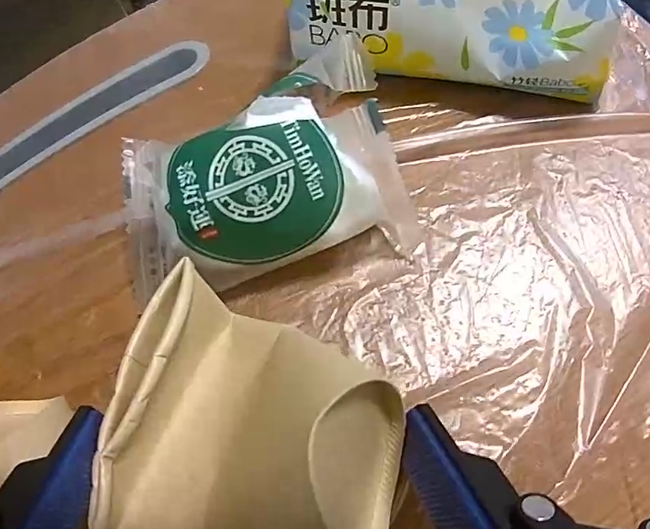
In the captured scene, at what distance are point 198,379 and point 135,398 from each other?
0.053 ft

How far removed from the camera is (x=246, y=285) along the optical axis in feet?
0.470

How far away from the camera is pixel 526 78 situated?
0.482 ft

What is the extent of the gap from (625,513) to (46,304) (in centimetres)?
20.4

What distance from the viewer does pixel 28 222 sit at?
0.164 metres

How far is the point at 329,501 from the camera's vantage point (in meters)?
0.084

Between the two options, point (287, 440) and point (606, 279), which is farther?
point (606, 279)

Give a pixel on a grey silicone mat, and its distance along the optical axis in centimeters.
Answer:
(14,166), 18.0 centimeters

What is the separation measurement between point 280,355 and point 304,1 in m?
0.117

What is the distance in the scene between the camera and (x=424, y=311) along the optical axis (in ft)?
0.440

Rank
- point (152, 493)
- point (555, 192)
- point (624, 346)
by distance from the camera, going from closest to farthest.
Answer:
point (152, 493) < point (624, 346) < point (555, 192)

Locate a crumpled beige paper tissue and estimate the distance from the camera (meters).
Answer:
(235, 495), 0.088 meters

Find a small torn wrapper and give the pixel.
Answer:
[334,75]

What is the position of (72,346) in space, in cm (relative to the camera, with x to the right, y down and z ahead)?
(-8.5, 2.7, 14.0)

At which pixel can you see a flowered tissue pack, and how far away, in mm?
[456,6], 138 mm

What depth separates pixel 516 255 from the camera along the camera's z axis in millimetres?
138

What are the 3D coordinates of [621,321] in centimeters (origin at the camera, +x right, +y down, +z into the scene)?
(9.4, 1.6, 12.6)

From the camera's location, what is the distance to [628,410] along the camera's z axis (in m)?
0.115

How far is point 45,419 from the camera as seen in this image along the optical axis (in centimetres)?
10.3

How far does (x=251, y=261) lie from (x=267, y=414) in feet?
0.155

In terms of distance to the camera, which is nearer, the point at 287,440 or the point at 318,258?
the point at 287,440
